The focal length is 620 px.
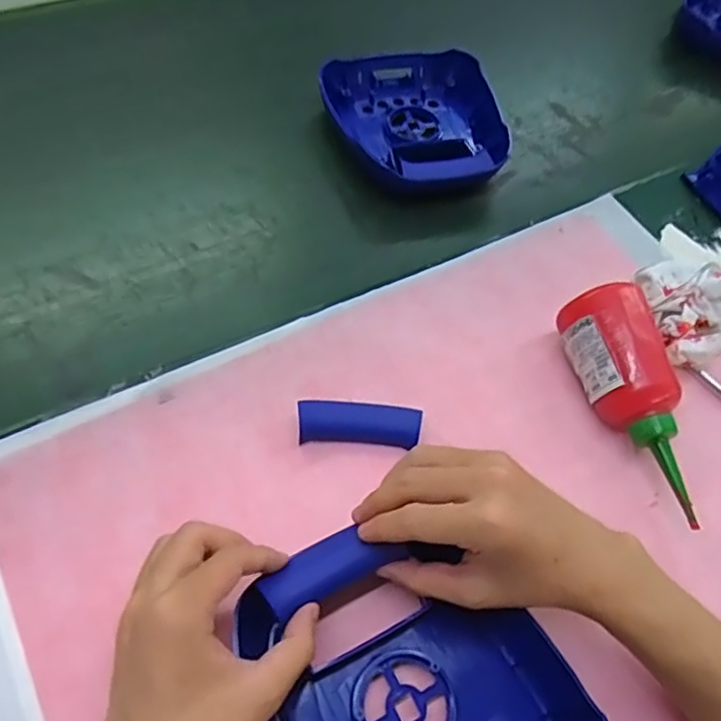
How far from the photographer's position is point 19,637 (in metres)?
0.35

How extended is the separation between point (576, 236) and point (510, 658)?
0.36m

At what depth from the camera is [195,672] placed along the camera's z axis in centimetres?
27.4

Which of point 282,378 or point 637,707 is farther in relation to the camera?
point 282,378

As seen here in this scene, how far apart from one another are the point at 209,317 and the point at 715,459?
0.40m

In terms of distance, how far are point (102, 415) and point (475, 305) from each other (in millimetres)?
296

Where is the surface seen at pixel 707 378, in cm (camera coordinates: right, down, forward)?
(27.0, 1.4, 48.1)

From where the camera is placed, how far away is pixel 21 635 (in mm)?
349

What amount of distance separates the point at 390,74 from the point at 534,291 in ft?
0.99

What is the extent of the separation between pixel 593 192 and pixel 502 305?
0.20 metres

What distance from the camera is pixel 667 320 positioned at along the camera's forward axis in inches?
18.53

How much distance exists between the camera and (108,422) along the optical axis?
42.1cm

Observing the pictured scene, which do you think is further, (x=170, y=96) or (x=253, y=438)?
(x=170, y=96)

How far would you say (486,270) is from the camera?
526mm

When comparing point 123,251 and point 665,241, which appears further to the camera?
point 665,241

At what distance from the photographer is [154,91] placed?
24.98 inches

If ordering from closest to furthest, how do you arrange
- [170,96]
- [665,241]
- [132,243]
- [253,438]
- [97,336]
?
[253,438] < [97,336] < [132,243] < [665,241] < [170,96]

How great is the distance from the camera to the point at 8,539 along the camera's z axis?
37.5cm

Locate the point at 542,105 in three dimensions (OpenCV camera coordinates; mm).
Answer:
(199, -279, 673)

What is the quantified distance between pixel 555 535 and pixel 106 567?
0.26 meters

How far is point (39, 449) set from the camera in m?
0.41

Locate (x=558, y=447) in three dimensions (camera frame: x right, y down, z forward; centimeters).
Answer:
(14.3, 6.3, 44.6)

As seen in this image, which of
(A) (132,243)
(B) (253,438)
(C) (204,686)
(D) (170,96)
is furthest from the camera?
(D) (170,96)
